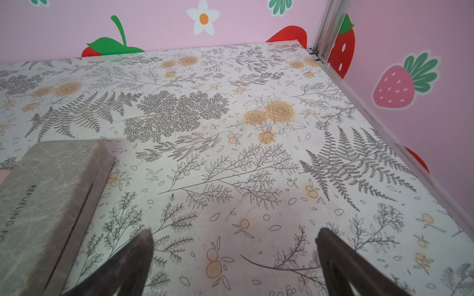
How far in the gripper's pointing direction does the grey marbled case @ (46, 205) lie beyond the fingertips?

5.1 cm.

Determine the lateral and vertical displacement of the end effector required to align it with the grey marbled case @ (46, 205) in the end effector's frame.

Left by 17.7 cm; down by 2.7 cm.

